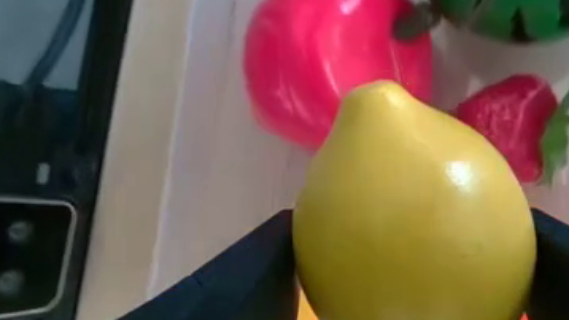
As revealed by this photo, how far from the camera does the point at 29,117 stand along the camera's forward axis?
0.218 meters

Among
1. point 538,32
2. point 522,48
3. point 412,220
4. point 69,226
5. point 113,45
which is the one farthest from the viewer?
point 113,45

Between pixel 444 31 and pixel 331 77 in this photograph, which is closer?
pixel 331 77

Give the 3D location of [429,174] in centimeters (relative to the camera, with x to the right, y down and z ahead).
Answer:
(2.3, 0.2, 7.9)

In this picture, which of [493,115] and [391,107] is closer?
[391,107]

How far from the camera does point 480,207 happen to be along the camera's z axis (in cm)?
7.8

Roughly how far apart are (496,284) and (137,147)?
188mm

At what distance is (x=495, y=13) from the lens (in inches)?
5.41

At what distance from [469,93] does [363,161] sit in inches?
4.45

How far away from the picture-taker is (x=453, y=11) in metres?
0.146

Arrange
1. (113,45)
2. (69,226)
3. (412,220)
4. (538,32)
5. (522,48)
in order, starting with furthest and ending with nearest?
(113,45)
(69,226)
(522,48)
(538,32)
(412,220)

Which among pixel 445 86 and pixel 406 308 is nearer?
pixel 406 308

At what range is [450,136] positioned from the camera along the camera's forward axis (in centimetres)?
8.3

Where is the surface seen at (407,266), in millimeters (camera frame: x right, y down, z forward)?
(19, 16, 78)

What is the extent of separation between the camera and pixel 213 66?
229 mm

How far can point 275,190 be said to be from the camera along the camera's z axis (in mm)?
212

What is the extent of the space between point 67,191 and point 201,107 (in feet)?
0.204

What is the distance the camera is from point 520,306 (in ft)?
0.270

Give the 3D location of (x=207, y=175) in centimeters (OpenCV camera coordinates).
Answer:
(-3.1, 0.7, 22.4)

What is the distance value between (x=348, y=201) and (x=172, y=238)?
155 millimetres

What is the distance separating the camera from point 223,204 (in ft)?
0.724

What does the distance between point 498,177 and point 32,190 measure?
0.183m
